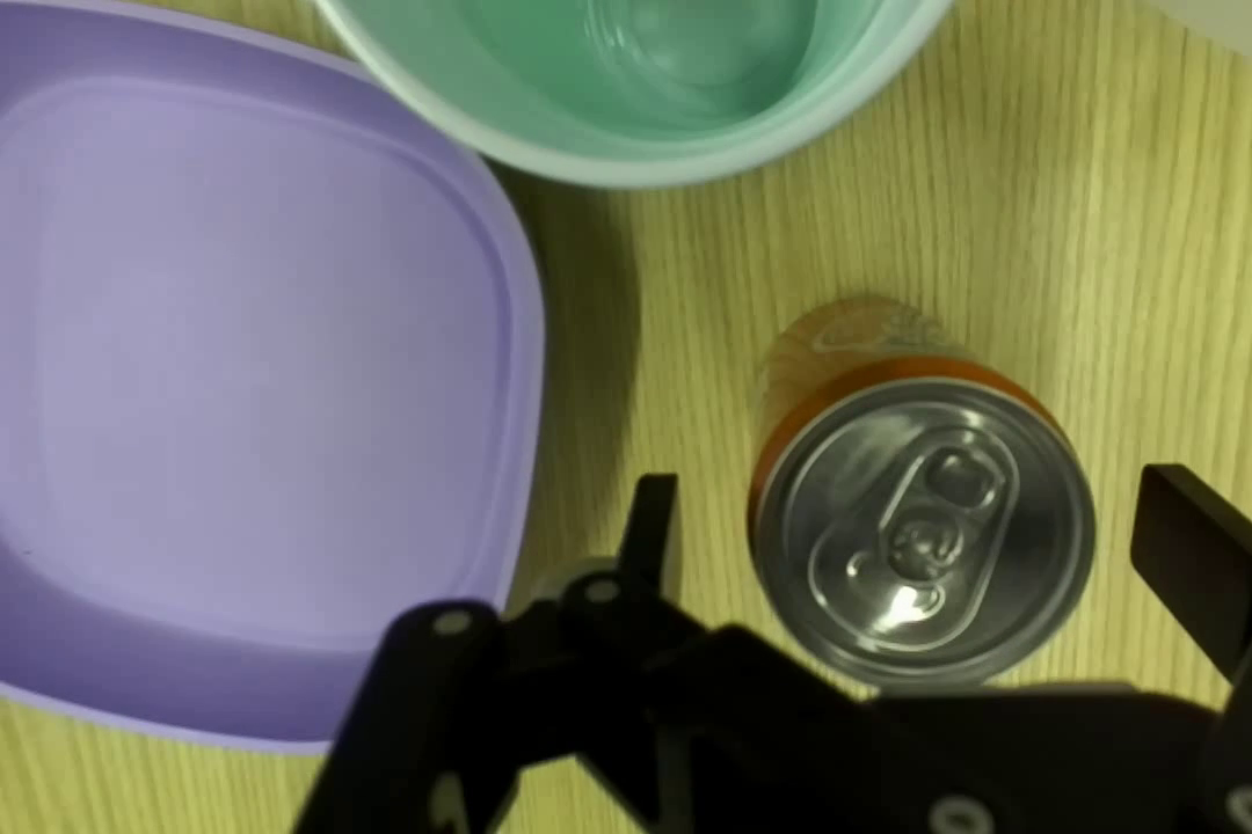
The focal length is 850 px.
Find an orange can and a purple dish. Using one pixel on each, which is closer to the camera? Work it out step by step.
Orange can: at (919, 499), depth: about 14.9 cm
Purple dish: at (270, 291), depth: about 23.4 cm
Comparison: 14.9 < 23.4
Closer to the camera: orange can
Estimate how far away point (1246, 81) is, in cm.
21.4
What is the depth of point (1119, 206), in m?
0.22
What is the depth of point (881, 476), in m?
0.15
